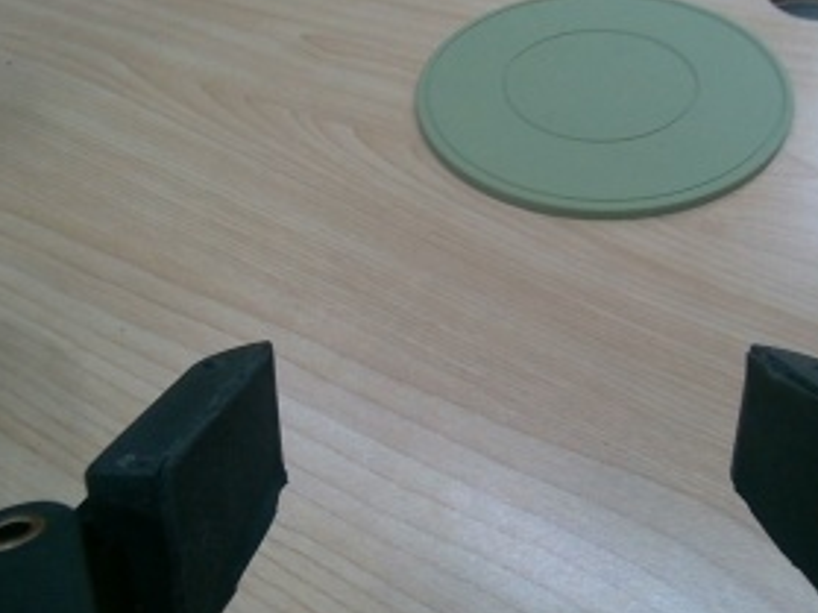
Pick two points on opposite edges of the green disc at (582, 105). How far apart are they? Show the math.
Physical size ≈ 15.6 cm
Opposite edges: (417, 105), (790, 105)
Apparent size = 790 - 417 = 373 px
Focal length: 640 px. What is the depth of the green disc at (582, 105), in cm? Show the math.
Distance from the camera = focal length * physical size / apparent size = 640 * 15.6 / 373 = 26.8 cm
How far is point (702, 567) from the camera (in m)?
0.165
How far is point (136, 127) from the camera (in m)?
0.299
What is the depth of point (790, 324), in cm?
20.5
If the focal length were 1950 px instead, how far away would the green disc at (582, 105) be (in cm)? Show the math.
Distance from the camera = focal length * physical size / apparent size = 1950 * 15.6 / 373 = 81.6 cm
